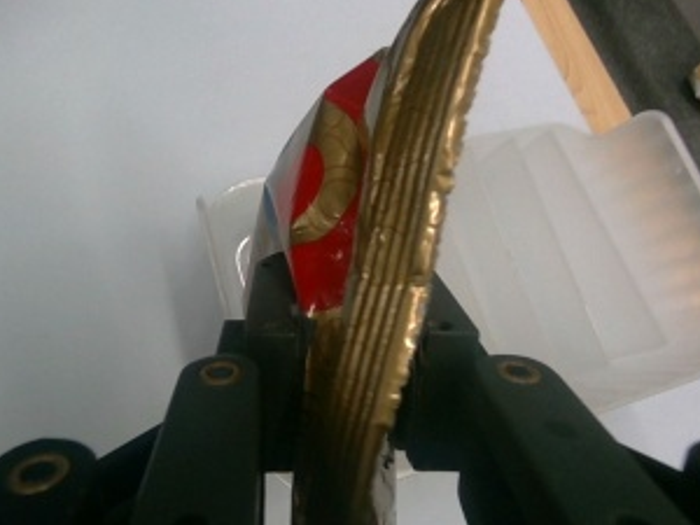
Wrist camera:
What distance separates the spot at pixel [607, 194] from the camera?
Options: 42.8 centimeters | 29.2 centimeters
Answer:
29.2 centimeters
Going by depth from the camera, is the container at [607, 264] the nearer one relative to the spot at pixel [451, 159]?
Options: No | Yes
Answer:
No
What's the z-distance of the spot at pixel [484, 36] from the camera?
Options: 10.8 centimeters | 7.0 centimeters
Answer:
7.0 centimeters
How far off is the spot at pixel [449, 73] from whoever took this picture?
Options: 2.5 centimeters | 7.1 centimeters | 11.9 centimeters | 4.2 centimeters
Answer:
7.1 centimeters
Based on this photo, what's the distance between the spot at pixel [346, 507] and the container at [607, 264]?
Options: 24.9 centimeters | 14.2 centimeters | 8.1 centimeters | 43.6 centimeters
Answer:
24.9 centimeters
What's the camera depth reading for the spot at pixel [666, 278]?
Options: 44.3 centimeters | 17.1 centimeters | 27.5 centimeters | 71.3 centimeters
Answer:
27.5 centimeters
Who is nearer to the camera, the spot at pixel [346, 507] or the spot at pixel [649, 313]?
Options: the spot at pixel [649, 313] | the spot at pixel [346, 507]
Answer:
the spot at pixel [346, 507]
